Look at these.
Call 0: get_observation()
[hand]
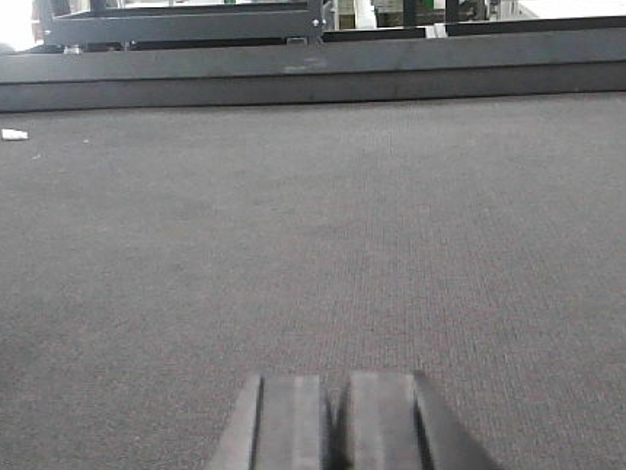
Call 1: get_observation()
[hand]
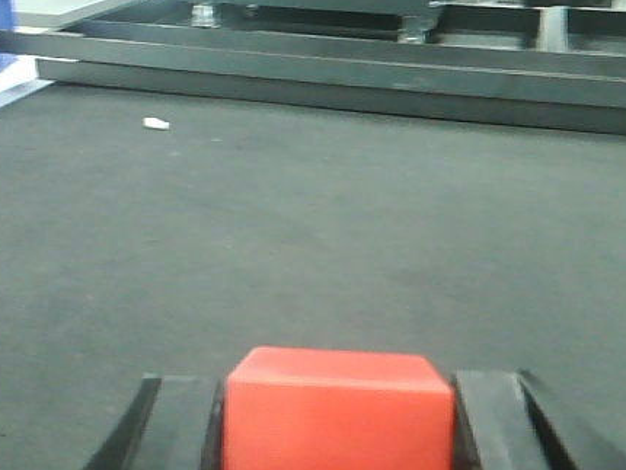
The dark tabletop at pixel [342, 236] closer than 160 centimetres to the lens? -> yes
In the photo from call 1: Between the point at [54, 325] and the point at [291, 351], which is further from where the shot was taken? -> point at [54, 325]
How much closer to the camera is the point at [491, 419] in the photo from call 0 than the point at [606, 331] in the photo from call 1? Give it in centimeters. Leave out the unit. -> 26.5
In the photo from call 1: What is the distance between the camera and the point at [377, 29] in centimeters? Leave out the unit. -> 184.3
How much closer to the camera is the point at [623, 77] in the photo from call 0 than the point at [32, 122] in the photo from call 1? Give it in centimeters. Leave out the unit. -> 16.2
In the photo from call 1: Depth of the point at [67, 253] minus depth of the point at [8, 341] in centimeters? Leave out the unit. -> 12.9
